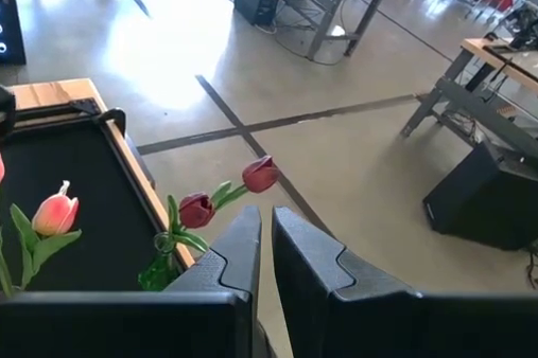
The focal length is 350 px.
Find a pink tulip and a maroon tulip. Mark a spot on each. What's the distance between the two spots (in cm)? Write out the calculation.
Pink tulip: at (56, 213), depth ≈ 34.7 cm
Maroon tulip: at (195, 209), depth ≈ 33.4 cm
Offset across the image ≈ 14.2 cm
Depth offset = 34.7 - 33.4 = 1.3 cm
Straight-line distance = √(offset across the image² + depth offset²) = √(14.2² + 1.3²) = 14.3 cm
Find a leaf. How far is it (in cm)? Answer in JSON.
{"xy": [49, 245], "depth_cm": 35.7}
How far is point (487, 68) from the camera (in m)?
2.37
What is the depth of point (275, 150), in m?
2.25
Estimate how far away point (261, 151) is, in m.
2.21
